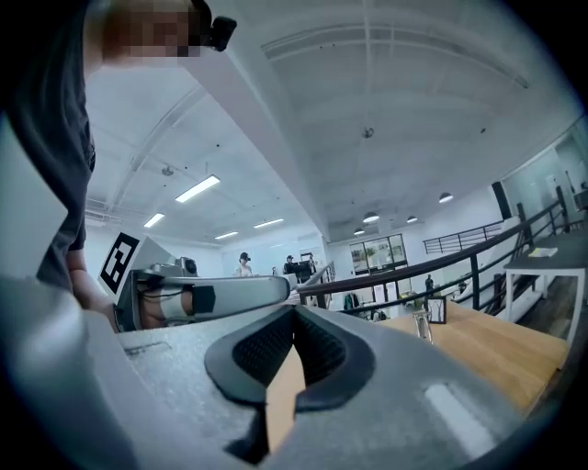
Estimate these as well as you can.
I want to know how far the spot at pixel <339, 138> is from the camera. Somewhere near 99.0 inches.
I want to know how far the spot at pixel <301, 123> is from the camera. Somewhere near 83.3 inches.
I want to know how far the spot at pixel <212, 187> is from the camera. Somewhere near 137.1 inches.
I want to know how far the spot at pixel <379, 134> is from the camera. Somewhere near 94.0 inches.
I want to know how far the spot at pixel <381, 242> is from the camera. Somewhere near 240.6 inches.
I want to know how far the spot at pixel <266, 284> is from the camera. Somewhere near 4.5 inches.
